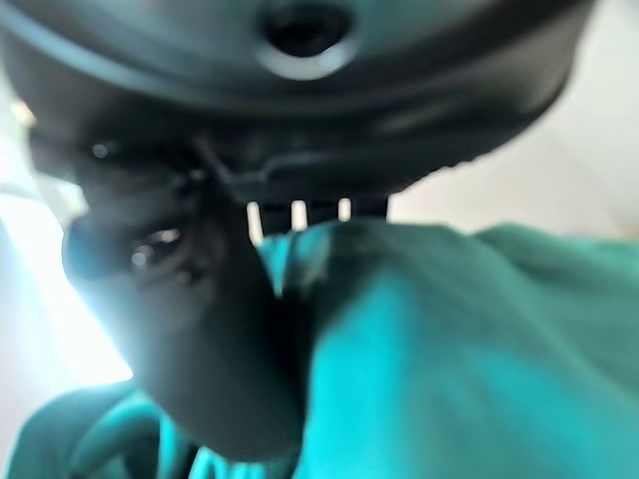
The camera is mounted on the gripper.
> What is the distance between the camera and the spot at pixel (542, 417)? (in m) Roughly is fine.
0.06 m
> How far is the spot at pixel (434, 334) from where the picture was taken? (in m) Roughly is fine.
0.07 m
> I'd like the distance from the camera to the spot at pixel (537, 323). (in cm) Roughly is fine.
7 cm
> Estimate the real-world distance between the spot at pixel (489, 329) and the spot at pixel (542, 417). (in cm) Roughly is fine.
2 cm
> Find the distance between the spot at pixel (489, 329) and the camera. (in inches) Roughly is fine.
3 in
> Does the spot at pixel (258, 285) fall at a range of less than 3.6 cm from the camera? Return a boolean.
false
